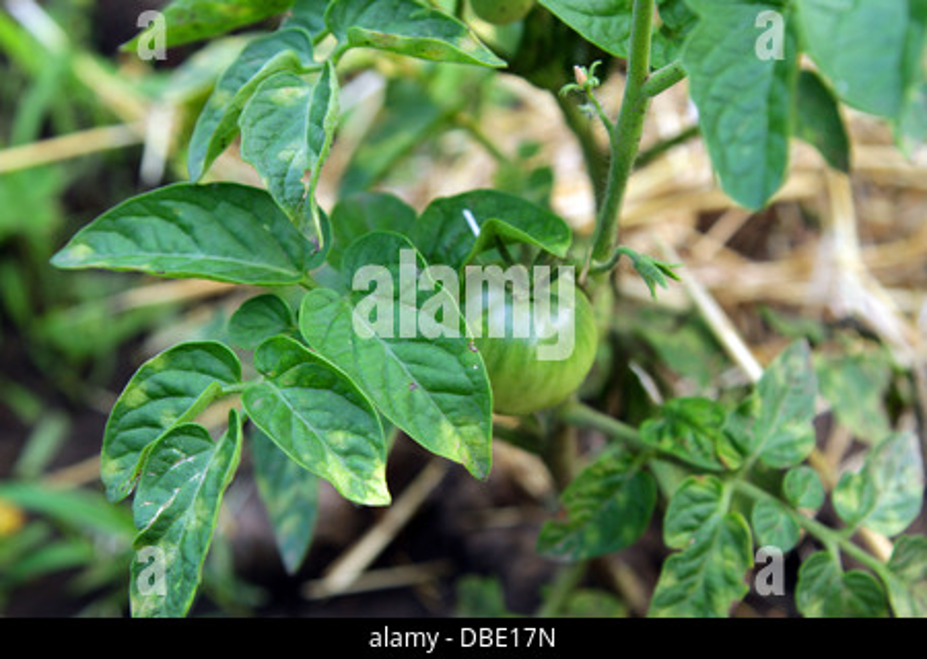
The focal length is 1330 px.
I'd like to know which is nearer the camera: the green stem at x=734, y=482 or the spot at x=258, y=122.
the spot at x=258, y=122
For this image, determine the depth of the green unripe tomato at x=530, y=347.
46.5 centimetres
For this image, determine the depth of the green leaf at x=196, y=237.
46.9 centimetres
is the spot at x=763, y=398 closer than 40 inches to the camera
yes
